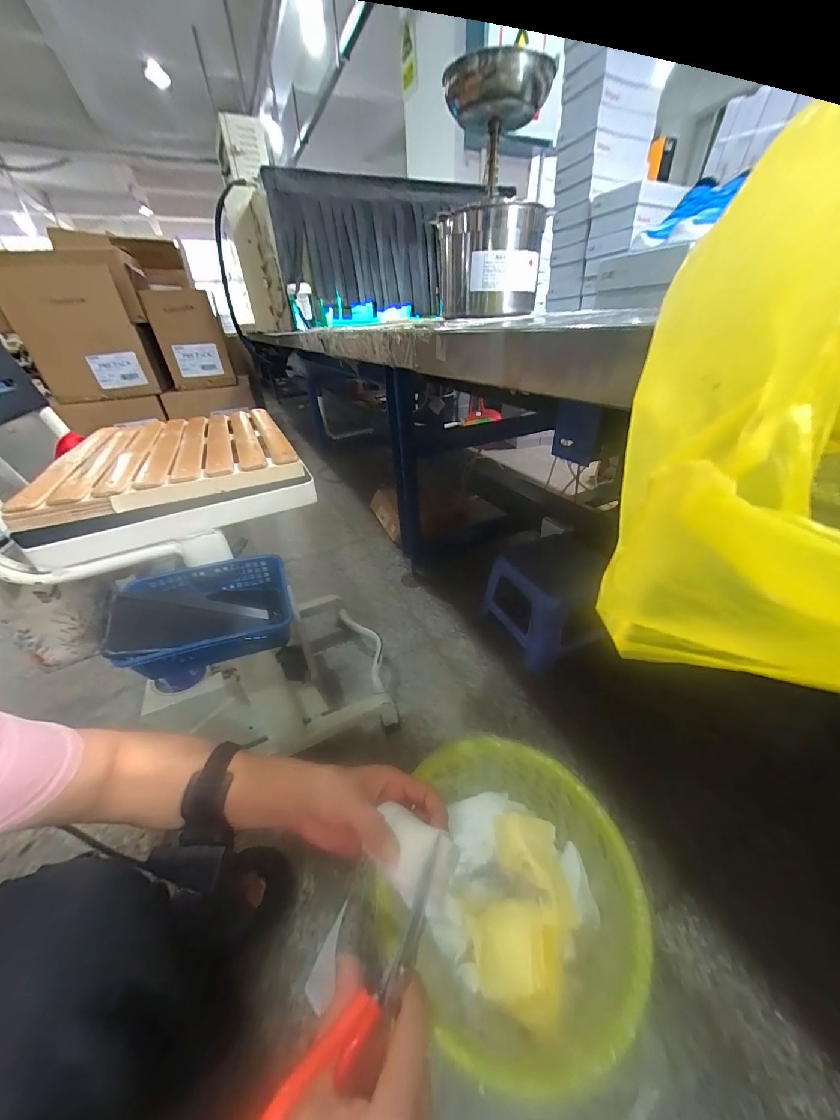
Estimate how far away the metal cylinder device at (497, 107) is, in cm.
48.5
